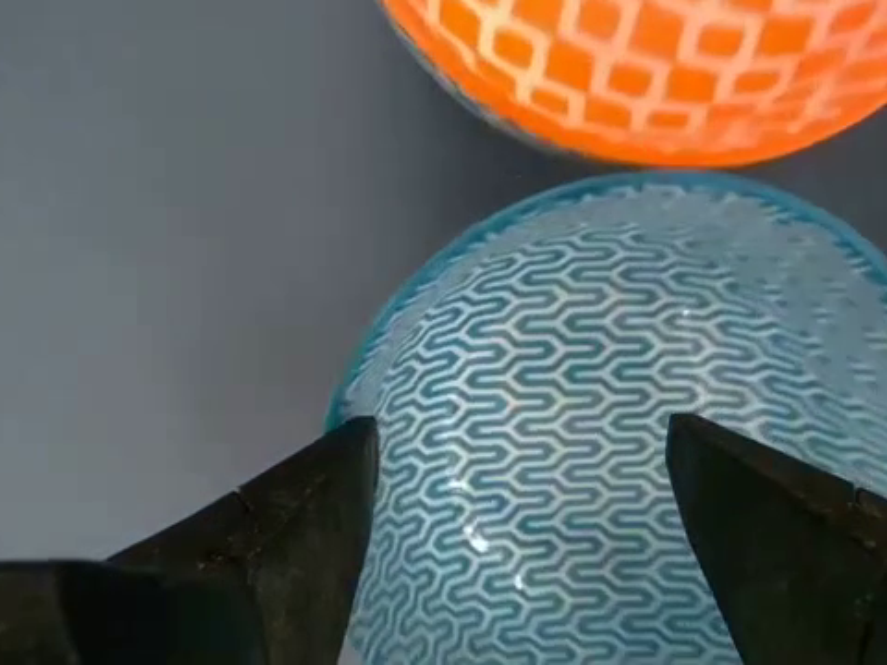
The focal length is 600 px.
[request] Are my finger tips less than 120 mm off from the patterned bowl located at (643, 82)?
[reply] Yes
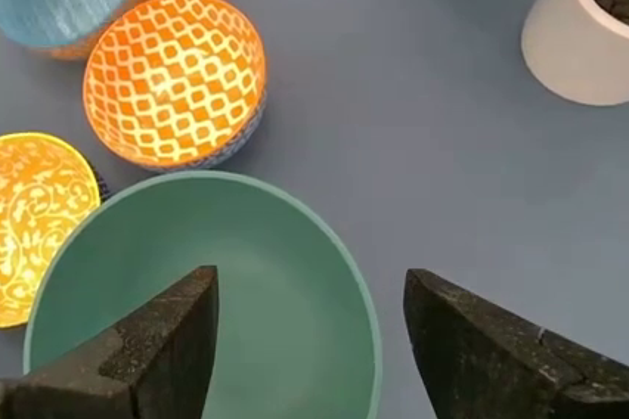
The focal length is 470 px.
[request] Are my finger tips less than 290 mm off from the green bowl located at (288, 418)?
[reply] Yes
